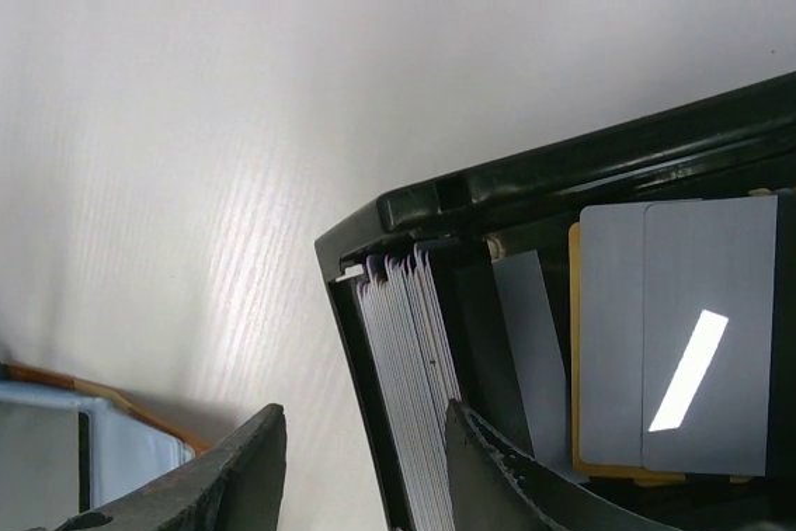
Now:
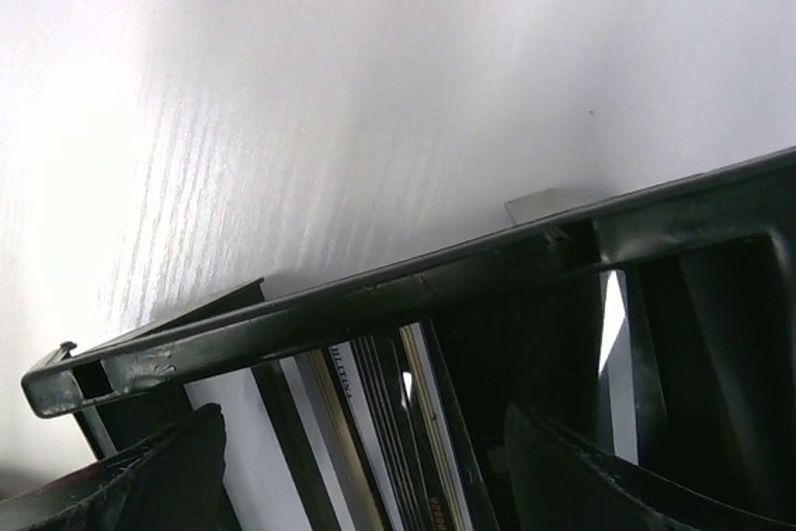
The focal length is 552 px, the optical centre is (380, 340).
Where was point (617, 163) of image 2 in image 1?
out of view
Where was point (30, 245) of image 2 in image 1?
[226, 195]
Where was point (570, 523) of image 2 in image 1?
on the gripper
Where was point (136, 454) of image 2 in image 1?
on the gripper
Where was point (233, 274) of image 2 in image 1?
hidden
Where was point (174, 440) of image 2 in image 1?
on the gripper
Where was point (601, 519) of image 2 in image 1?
on the gripper
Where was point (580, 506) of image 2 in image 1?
on the gripper
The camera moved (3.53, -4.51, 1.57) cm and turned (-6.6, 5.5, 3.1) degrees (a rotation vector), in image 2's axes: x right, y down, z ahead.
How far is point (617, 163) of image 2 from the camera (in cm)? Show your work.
Match in image 1: out of view, so can't triangulate
Depth by eye ≈ 14.6 cm
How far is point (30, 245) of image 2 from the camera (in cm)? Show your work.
Match in image 1: (226, 195)
Lens distortion: small
With the camera's turn undone = (226, 195) rotated by (6.6, -5.5, -3.1) degrees = (150, 129)
Parallax in x = 150 − 30 = 120 px
Pixels from centre = 150 − 380 = -230 px
Depth = (focal length × move right − pixels from centre × move ahead) / parallax = (552 × 3.53 − (-230) × 1.57) / 120 = (1948.56 − (-361.1)) / 120 = 2309.66 / 120 = 19.2 cm
